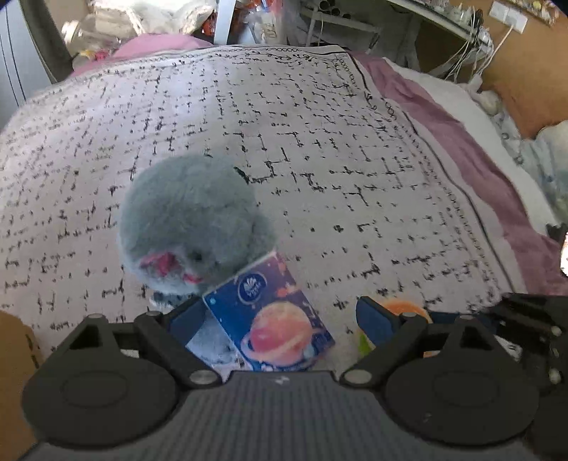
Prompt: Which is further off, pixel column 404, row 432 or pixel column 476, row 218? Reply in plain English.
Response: The farther one is pixel column 476, row 218.

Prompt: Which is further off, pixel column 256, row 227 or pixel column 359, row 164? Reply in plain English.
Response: The farther one is pixel column 359, row 164.

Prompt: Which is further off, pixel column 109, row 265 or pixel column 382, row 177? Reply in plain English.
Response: The farther one is pixel column 382, row 177.

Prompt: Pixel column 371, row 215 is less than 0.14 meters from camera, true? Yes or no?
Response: no

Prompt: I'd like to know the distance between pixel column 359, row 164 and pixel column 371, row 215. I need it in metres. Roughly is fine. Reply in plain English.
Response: The distance is about 0.07 meters.

